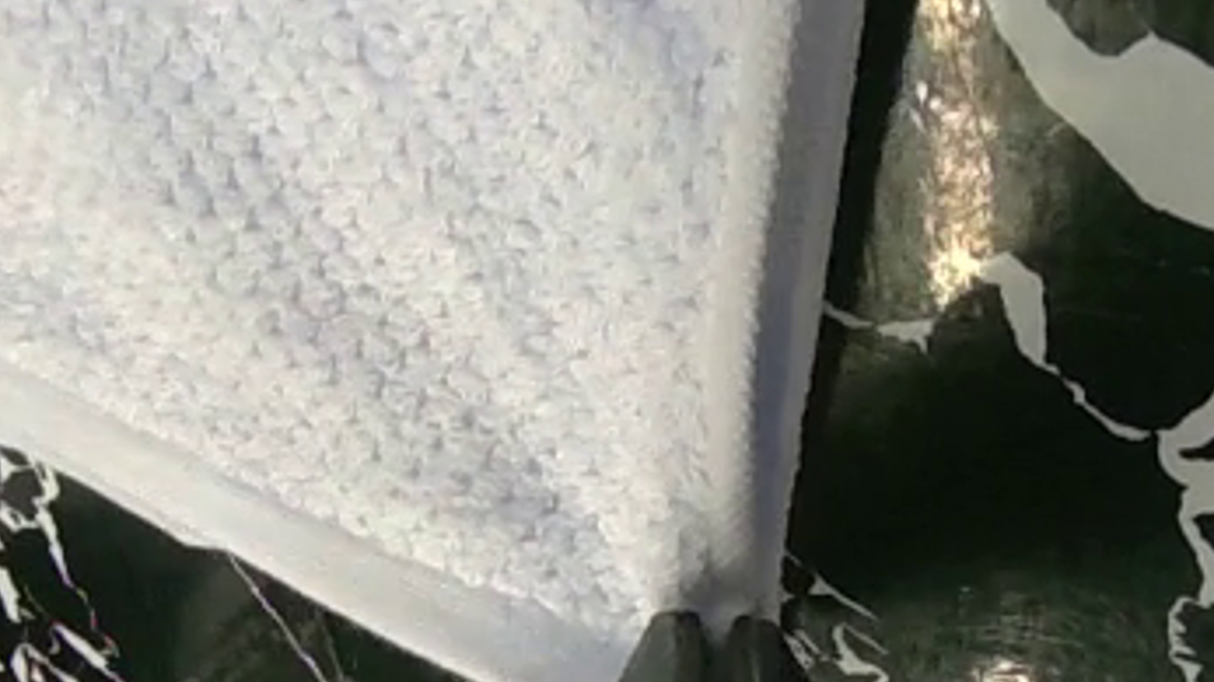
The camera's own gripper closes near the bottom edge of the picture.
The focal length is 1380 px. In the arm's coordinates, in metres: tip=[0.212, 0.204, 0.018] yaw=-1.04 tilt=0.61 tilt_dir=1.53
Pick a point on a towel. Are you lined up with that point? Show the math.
Towel: at (257, 64)
Where the gripper would land if lowered vertically: (763, 602)
Offset right in the image: about -0.054 m
Offset up in the image: about 0.057 m
Image right, in the arm's axes = (cos(yaw), sin(yaw)) = (cos(-1.04), sin(-1.04)) = (0.506, -0.862)
Image up, in the arm's axes = (-sin(yaw), cos(yaw)) = (0.862, 0.506)
Move = offset right * image right + offset up * image up = -0.054 * (0.506, -0.862) + 0.057 * (0.862, 0.506) = (0.022, 0.075) m
New position = tip + move = (0.212, 0.204) + (0.022, 0.075) = (0.234, 0.279) m
Length of the move = sqrt(0.022^2 + 0.075^2) = 0.078 m
Lined up (within 0.02 m)? 0.078 >= 0.02, so no
